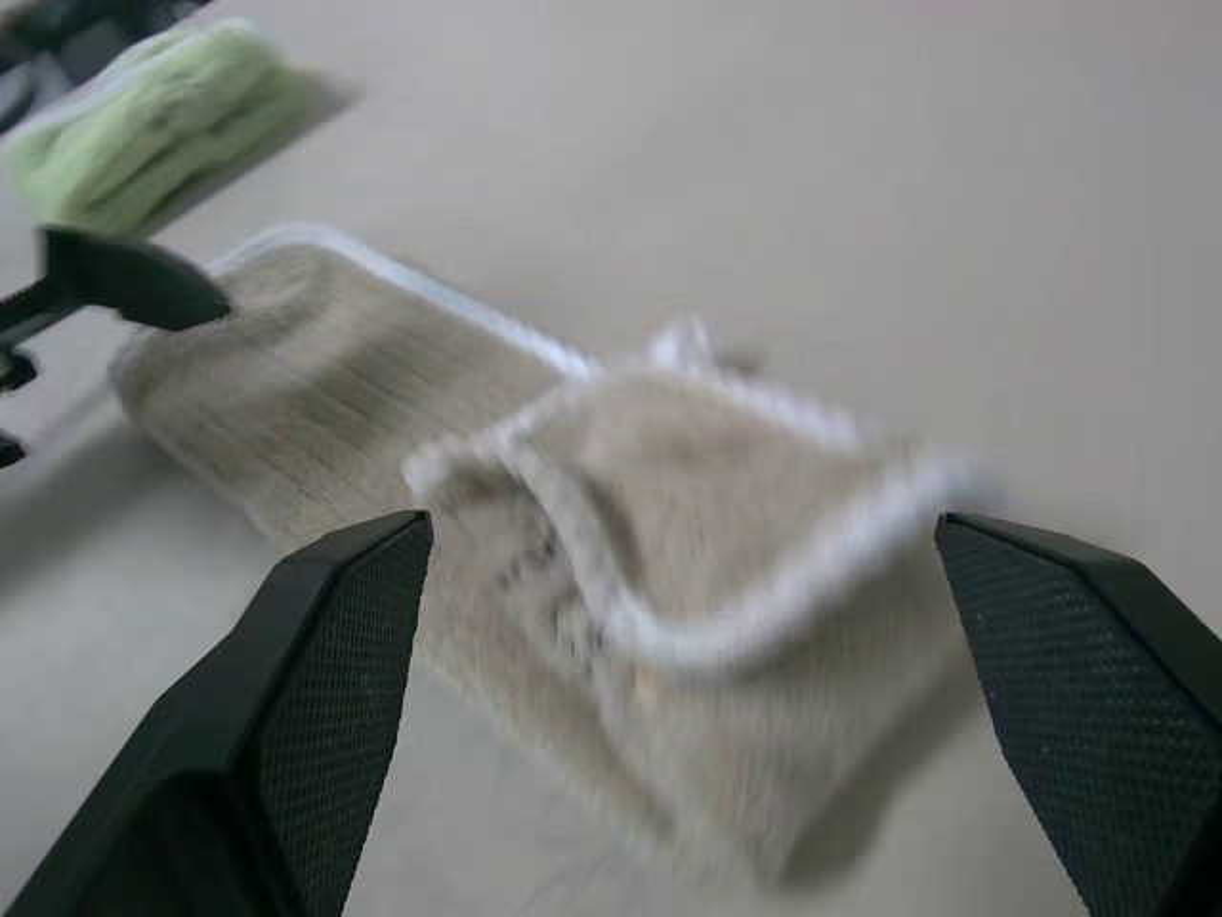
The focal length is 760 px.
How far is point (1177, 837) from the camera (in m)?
0.061
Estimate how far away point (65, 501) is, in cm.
29.8
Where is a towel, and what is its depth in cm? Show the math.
Position in the image: (197, 94)
Endpoints: (37, 206), (269, 42)
Apparent span = √((269 − 37)² + (206 − 42)²) = 284 px
Actual span ≈ 15.8 cm
Depth = focal length × actual span ÷ apparent span = 760 × 15.8 ÷ 284 = 42.3 cm
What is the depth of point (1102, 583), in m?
0.072
